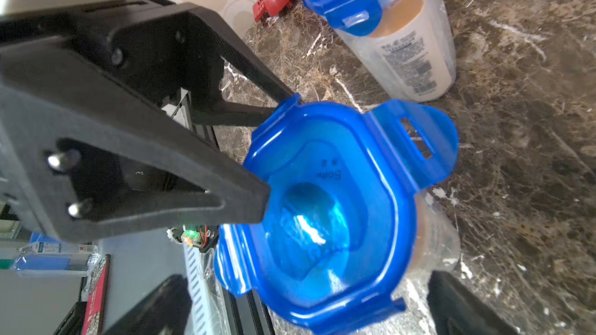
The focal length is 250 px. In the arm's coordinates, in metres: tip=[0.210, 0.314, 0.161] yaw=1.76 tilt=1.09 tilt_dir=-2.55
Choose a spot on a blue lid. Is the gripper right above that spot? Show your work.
Blue lid: at (323, 259)
Where the gripper would land: (319, 286)
Error right in the picture ≈ 0.003 m
Error up in the picture ≈ 0.009 m
Picture right, in the arm's axes = (cos(yaw), sin(yaw)) = (cos(1.76), sin(1.76)) = (-0.188, 0.982)
Picture up, in the arm's axes = (-sin(yaw), cos(yaw)) = (-0.982, -0.188)
Move = error right × picture right + error up × picture up = 0.003 × (-0.188, 0.982) + 0.009 × (-0.982, -0.188) = (-0.009, 0.001) m
Goal = tip + move = (0.210, 0.314) + (-0.009, 0.001) = (0.201, 0.315) m
Distance to move = √((-0.009)² + 0.001²) = 0.009 m
Lined up (within 0.02 m)? 0.009 < 0.02, so yes
